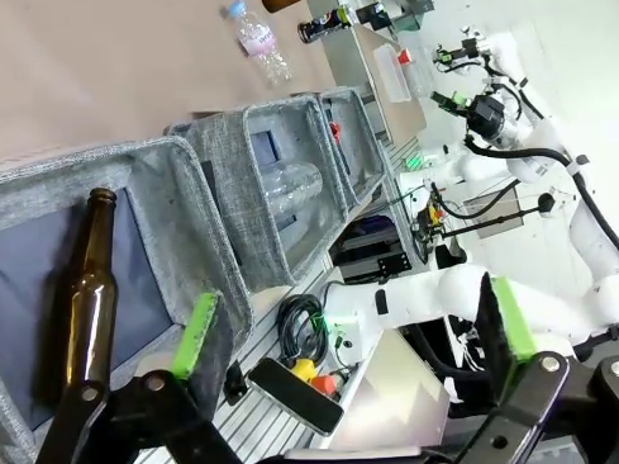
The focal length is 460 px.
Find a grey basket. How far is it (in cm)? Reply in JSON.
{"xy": [276, 252], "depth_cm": 50.9}
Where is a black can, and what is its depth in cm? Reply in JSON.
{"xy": [341, 18], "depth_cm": 100.6}
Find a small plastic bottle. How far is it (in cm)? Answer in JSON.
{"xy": [256, 37], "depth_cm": 76.1}
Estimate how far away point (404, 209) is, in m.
2.032
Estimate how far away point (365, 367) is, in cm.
103.8
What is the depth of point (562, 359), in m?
0.081
